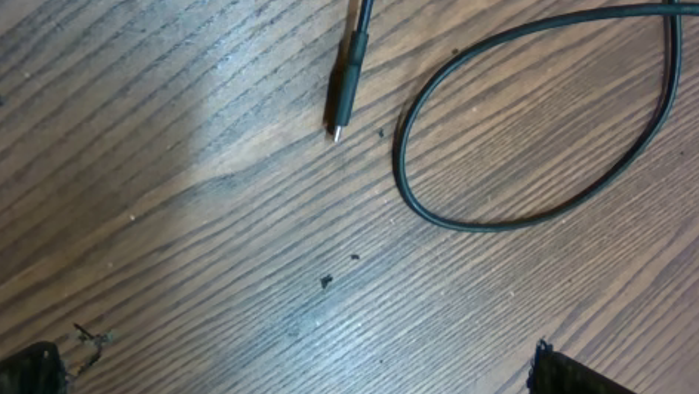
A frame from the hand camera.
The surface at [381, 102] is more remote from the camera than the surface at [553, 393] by 10.6 cm.
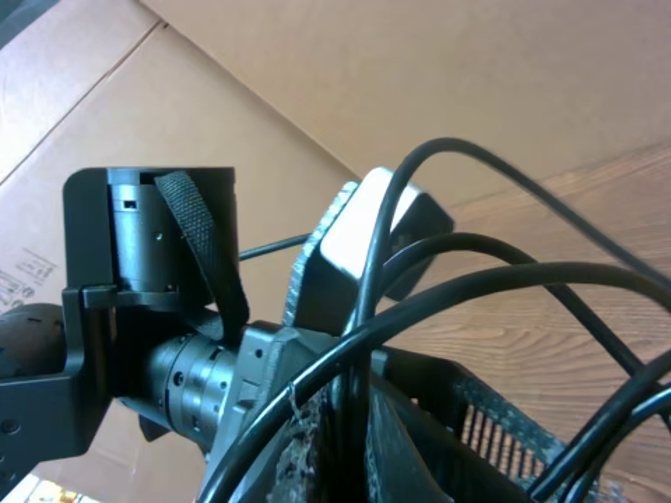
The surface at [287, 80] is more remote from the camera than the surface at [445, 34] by 26.2 cm.
